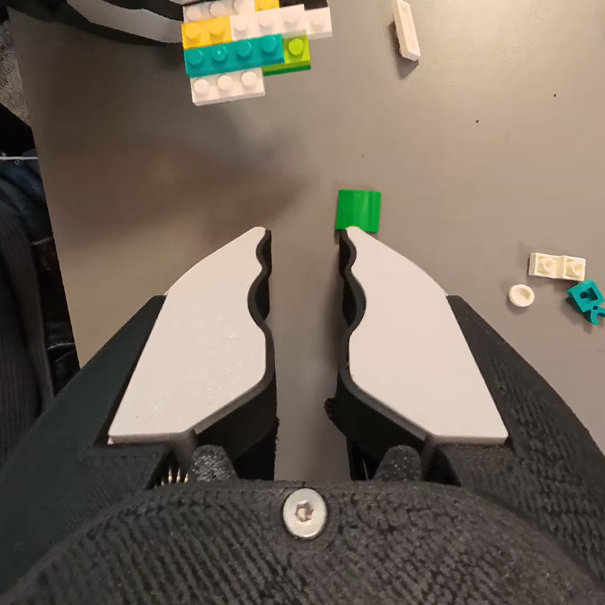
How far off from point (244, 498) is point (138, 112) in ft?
0.59

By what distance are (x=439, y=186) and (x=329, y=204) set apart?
0.144 feet

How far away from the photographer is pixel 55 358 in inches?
10.47

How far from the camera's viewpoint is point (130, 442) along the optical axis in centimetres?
6.6

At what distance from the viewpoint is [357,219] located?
0.468ft

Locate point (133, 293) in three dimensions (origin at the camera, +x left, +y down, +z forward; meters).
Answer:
(0.077, -0.006, 0.171)

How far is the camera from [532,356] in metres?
0.13

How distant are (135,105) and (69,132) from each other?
3.9 cm

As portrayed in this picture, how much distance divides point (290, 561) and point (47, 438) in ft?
0.15

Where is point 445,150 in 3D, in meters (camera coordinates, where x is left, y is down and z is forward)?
(-0.057, -0.061, 0.138)

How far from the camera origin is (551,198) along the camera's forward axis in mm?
130

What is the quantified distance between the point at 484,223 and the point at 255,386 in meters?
0.11

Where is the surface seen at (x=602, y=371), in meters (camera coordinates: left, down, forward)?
(-0.102, 0.022, 0.129)

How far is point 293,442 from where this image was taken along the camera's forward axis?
15.5 cm

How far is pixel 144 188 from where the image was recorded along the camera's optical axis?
0.17 m

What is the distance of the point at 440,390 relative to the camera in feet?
0.24

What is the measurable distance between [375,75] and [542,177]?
7.7 cm

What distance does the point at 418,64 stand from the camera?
14.0 centimetres
